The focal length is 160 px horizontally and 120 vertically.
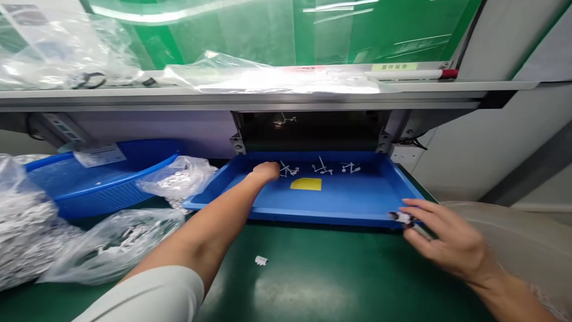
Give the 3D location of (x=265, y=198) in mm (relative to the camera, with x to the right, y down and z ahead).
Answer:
(-56, 144, 481)

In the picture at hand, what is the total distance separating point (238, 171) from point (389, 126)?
589 mm

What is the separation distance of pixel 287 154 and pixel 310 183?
23.0cm

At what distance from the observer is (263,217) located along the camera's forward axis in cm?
38.9

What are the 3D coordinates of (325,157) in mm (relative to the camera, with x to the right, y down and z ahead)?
(170, -19, 670)

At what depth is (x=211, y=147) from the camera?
2.109 ft

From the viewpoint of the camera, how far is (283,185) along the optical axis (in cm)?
53.6

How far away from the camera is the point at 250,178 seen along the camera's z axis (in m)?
0.40

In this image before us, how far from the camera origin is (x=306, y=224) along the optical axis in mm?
390

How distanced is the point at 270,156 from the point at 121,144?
56.6 centimetres

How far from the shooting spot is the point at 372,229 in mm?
367

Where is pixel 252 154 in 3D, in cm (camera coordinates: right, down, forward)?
(-14.6, -3.7, 72.8)

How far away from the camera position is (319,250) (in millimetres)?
339

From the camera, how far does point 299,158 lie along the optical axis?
677 mm

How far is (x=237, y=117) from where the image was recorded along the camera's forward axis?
628mm
